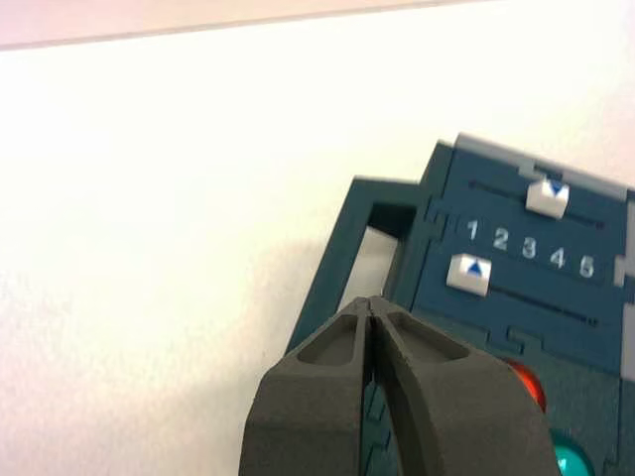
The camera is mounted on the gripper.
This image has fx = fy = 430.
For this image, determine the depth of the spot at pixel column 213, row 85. 36.1 centimeters
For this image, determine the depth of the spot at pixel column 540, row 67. 38.4 centimeters
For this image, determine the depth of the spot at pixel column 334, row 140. 34.2 centimeters
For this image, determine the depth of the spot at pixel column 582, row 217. 21.9 centimeters
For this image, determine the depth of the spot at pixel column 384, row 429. 17.0 centimeters
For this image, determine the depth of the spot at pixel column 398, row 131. 34.8 centimeters
